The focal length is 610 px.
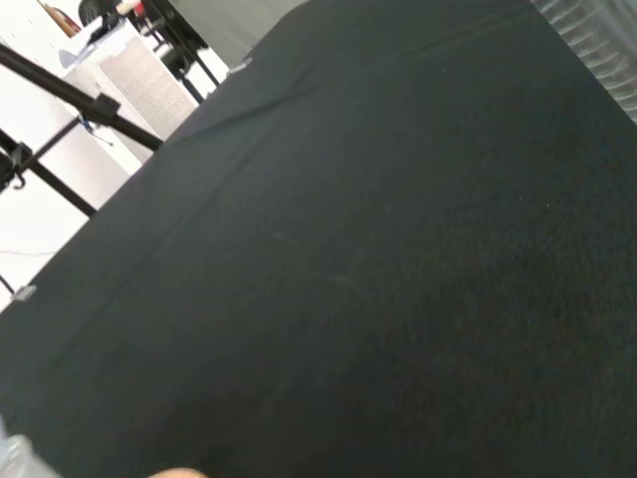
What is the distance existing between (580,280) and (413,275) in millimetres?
80

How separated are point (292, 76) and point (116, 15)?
2291 millimetres

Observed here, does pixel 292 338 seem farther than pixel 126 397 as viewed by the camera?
No

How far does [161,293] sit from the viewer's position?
1.459 ft

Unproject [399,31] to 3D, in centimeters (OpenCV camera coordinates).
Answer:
(7.4, -19.6, 57.5)

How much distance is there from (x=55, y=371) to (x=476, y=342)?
0.337 metres

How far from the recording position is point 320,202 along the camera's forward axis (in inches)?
16.00

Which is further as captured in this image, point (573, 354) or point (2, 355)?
point (2, 355)

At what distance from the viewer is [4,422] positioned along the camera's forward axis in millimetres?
434

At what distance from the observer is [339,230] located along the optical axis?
364mm

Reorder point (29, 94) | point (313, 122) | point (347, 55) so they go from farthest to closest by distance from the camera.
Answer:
point (29, 94), point (347, 55), point (313, 122)

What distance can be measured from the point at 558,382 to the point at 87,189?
2.436 meters

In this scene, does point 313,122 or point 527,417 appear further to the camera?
point 313,122

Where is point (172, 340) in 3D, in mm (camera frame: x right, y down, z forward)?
(-93, 63, 382)

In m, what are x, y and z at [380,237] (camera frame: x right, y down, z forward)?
(0.033, -0.001, 0.333)

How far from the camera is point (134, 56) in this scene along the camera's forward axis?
2.579m

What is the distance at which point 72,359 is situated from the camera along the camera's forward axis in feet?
1.470

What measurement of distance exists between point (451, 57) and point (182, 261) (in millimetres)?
256

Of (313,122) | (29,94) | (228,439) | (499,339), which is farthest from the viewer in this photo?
(29,94)

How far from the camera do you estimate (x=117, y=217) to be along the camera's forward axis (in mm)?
657

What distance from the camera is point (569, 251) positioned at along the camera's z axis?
0.806ft

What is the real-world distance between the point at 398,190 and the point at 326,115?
187 millimetres

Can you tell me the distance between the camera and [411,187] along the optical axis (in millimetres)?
353
